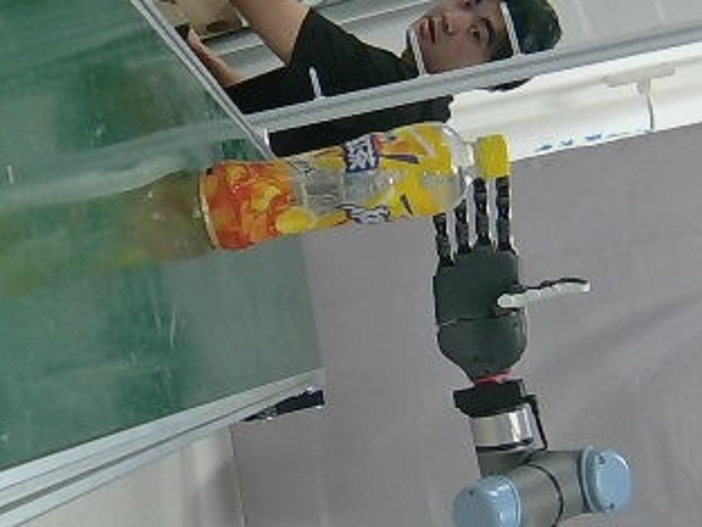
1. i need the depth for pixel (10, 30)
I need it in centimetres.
About 40 cm.
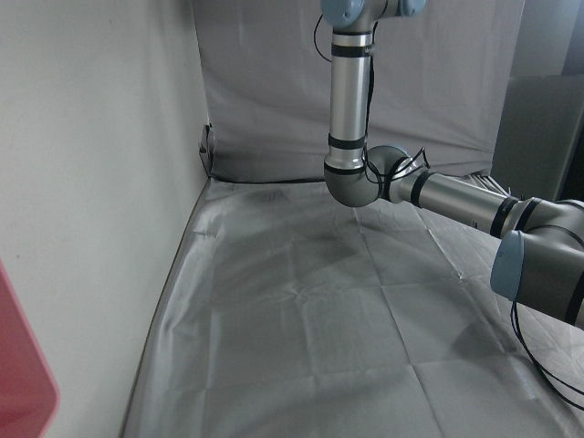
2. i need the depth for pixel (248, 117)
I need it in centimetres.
About 136 cm.
